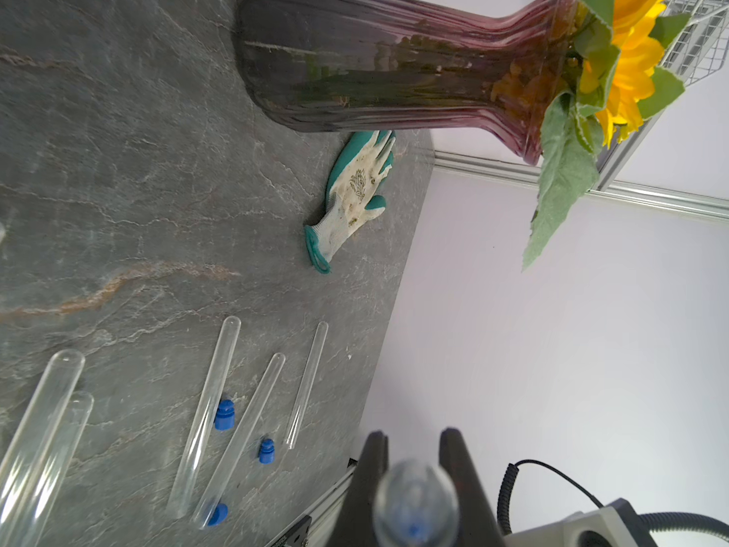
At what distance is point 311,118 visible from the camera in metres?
0.258

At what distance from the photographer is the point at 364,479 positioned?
7.1cm

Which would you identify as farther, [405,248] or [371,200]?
[405,248]

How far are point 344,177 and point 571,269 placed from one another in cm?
59.3

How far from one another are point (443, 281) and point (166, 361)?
0.622 metres

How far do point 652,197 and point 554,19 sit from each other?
2.427 feet

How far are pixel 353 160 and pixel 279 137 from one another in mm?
119

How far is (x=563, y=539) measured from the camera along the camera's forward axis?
17.6 cm

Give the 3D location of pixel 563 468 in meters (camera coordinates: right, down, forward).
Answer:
(0.410, 0.374, 0.652)

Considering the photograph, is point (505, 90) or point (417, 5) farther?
point (417, 5)

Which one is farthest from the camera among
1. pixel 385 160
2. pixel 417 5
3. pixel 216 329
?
pixel 385 160

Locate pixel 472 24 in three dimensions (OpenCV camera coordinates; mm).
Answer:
(65, -140, 189)

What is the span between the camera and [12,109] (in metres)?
0.156

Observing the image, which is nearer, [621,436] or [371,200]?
[371,200]

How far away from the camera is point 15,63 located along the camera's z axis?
0.152m

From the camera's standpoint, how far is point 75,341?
201 mm

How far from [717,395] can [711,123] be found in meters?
0.490

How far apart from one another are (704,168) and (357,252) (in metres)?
0.671

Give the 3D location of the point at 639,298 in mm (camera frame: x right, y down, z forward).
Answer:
(595, 50, 657)

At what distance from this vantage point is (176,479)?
11.51 inches

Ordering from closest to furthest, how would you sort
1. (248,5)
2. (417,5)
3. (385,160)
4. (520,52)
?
(520,52) < (417,5) < (248,5) < (385,160)

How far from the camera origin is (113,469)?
0.789 ft

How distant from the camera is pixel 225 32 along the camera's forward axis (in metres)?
0.229
